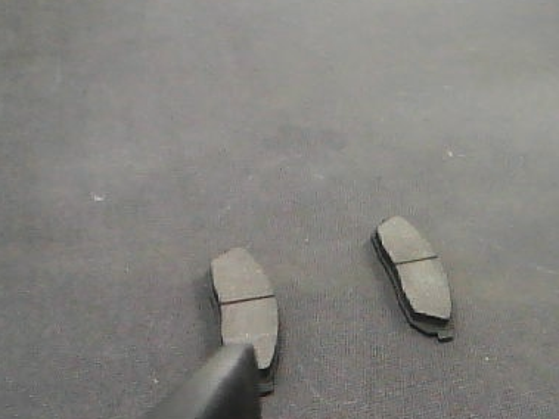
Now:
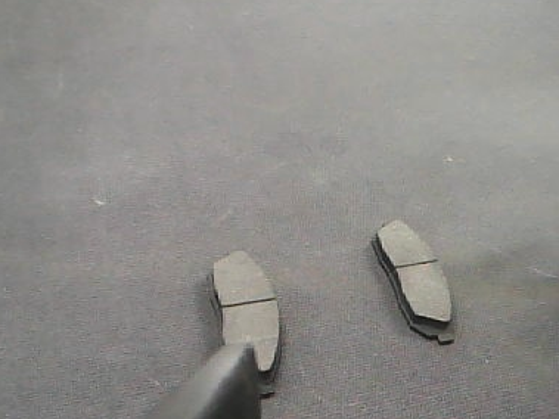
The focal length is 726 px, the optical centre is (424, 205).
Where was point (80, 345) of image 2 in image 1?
[78, 343]
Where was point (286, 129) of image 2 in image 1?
[286, 123]
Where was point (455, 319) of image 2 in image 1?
[454, 316]
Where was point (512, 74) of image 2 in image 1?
[513, 67]
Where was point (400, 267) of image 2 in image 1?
[400, 264]
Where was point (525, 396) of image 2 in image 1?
[525, 394]
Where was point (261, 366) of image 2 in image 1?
[260, 364]
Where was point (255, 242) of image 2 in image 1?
[255, 238]
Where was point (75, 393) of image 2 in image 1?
[74, 391]
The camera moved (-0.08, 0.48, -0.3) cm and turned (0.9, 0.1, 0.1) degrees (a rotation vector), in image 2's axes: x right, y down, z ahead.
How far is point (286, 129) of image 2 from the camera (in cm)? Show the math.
In image 1: (286, 123)
Lens distortion: small
Without the rotation = (286, 123) rotated by (-0.9, -0.1, -0.1) degrees = (285, 135)
Parallax in y = 135 − 129 = 6 px, too small to triangulate
Depth by eye ≈ 63.3 cm
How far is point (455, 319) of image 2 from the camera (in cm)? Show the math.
In image 1: (454, 316)
Lens distortion: small
Without the rotation = (454, 316) rotated by (-0.9, -0.1, -0.1) degrees = (453, 328)
Parallax in y = 328 − 319 = 9 px, too small to triangulate
Depth by eye ≈ 47.9 cm
